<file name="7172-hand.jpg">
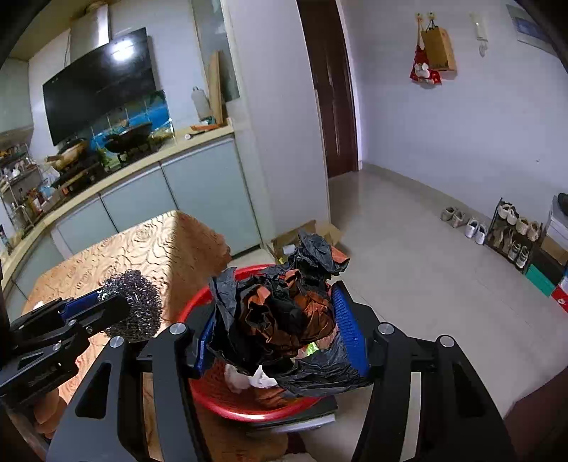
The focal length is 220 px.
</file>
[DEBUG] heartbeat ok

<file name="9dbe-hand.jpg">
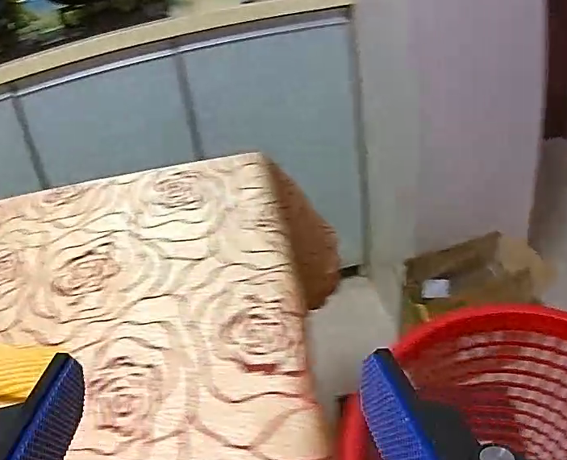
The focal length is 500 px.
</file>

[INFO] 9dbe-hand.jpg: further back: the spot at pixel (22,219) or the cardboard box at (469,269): The cardboard box at (469,269)
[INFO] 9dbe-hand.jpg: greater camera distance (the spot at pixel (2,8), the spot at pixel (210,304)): The spot at pixel (2,8)
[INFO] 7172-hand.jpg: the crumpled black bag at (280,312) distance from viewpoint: 0.093 m
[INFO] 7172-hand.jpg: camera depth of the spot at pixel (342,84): 1.669 m
